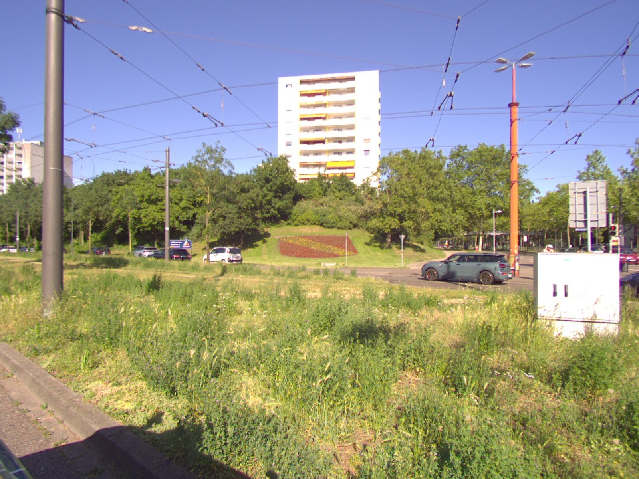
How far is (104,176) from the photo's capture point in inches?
2372

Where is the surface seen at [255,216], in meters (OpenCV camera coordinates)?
(-9.00, -3.05, 55.08)

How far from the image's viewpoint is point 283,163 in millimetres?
52784

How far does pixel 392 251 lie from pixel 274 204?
17.3 m

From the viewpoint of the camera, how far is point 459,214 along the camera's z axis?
234 ft

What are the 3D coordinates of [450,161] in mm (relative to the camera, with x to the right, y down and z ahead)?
(24536, -14356, 76089)

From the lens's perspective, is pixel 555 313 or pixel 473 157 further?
pixel 473 157

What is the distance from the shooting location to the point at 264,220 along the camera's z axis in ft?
179

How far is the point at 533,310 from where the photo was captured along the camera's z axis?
7.13m

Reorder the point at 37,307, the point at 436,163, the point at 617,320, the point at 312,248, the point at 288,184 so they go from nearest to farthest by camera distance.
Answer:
the point at 617,320, the point at 37,307, the point at 312,248, the point at 288,184, the point at 436,163

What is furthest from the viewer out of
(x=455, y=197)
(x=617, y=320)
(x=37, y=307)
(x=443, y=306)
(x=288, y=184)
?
(x=455, y=197)

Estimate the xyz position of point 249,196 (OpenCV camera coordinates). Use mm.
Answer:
(-7793, -4609, 43531)

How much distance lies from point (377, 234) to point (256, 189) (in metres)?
16.7

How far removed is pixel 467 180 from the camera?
73704 mm

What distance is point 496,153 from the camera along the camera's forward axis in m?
69.4

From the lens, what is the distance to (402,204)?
4682 cm

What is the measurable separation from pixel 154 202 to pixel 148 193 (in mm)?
4314

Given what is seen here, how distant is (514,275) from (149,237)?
54.8 metres

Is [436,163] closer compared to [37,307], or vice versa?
[37,307]

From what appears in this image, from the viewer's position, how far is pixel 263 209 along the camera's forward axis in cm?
4678

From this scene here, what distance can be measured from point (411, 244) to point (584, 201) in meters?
26.3

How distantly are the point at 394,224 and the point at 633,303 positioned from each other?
3706 cm
